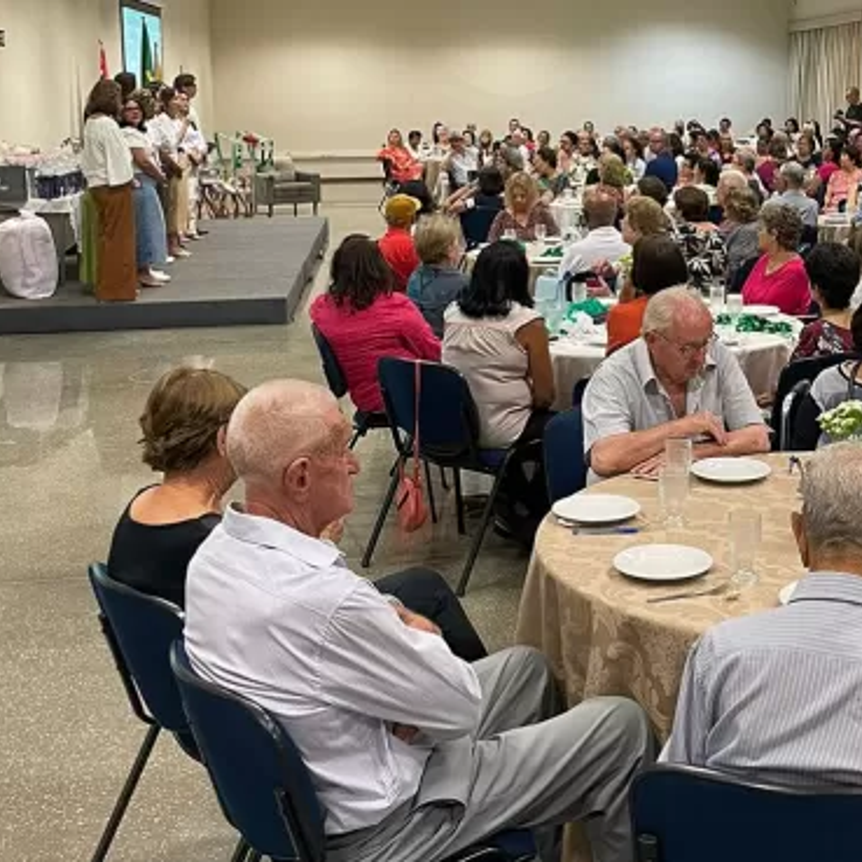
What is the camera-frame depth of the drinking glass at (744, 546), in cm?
288.1
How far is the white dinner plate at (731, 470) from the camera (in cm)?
362.3
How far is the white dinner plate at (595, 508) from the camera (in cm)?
330.9
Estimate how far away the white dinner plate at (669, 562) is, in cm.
291.0
